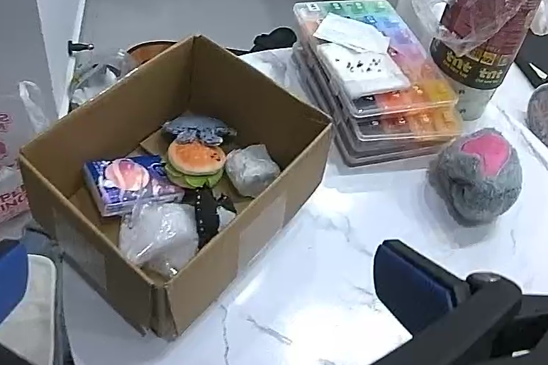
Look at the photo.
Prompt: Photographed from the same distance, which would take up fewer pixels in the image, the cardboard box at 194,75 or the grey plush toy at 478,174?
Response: The grey plush toy.

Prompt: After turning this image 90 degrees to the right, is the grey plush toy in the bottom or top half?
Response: Bottom.

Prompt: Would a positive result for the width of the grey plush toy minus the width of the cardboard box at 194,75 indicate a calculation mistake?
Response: Yes.

